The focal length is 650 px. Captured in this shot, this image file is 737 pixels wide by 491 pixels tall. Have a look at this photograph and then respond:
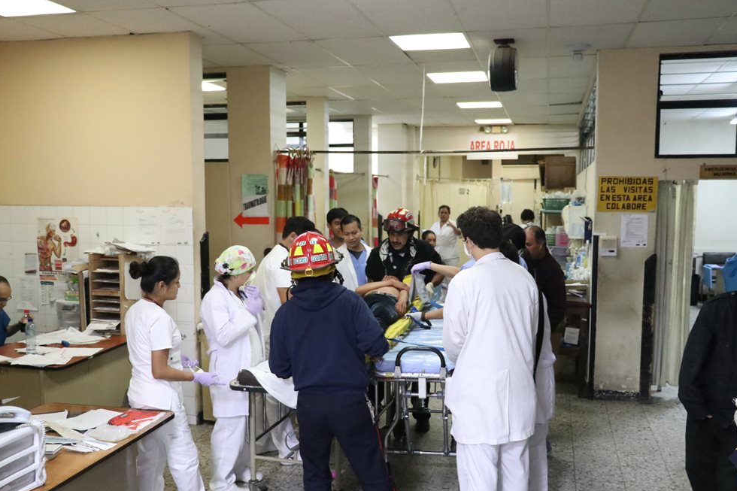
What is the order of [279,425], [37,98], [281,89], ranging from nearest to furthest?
[279,425] < [37,98] < [281,89]

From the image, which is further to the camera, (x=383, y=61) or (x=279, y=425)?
(x=383, y=61)

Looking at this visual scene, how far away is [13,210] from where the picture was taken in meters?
5.53

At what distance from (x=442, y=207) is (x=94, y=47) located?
16.3 feet

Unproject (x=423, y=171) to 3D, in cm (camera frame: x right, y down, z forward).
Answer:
(103, -140, 1225)

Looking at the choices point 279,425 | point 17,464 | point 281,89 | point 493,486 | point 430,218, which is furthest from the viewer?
point 430,218

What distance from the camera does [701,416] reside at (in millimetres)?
3086

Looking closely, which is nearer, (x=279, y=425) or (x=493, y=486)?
(x=493, y=486)

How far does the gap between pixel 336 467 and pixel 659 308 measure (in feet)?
11.1

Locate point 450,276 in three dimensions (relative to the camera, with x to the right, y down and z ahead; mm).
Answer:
(599, 225, 4703)

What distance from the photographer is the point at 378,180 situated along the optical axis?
1126 centimetres

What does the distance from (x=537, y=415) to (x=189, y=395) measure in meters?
2.99

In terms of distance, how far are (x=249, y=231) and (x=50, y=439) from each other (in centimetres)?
393

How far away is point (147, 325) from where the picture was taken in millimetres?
3286

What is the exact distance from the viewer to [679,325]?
5693 mm

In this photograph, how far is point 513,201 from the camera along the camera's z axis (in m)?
11.9

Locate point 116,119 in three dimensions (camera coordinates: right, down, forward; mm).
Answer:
(-2017, -1012, 5265)

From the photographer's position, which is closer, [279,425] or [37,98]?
[279,425]

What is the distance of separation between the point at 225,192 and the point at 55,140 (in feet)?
5.44

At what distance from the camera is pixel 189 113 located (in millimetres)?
5077

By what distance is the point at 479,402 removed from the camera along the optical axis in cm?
305

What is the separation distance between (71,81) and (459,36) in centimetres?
318

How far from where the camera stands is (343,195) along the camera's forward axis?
33.4ft
